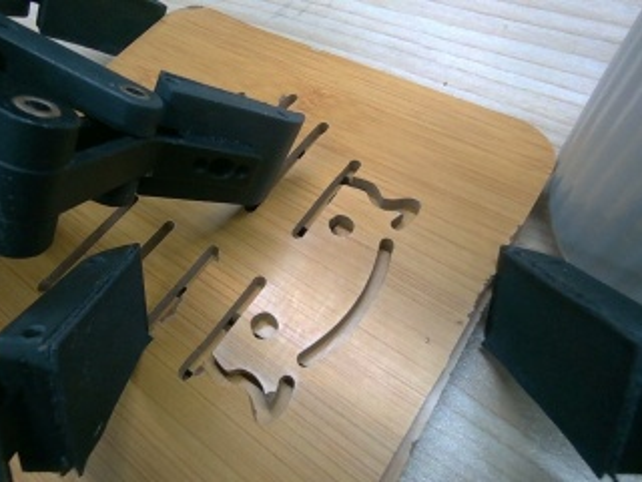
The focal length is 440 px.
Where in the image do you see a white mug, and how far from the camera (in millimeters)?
(638, 151), 83 millimeters

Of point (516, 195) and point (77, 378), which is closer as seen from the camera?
point (77, 378)

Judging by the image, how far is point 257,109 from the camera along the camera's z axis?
0.09 metres

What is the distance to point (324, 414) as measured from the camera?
0.263ft

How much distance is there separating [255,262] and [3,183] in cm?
5.1

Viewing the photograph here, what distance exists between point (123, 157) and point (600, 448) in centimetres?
8.8

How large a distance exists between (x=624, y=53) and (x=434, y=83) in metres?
0.07

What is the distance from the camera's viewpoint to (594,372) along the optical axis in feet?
0.22

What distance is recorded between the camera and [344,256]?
0.10 meters

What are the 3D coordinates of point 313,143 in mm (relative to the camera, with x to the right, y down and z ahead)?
(-2, -25, 112)

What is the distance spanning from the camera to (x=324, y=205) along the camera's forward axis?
0.10 metres

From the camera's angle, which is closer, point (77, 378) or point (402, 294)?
point (77, 378)

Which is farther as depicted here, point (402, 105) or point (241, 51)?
point (241, 51)

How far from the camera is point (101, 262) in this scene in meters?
0.08

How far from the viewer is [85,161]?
0.06 m

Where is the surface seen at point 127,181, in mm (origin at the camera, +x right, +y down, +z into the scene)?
(-37, -11, 79)

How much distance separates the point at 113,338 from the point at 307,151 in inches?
2.51

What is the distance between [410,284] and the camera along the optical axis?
0.298ft
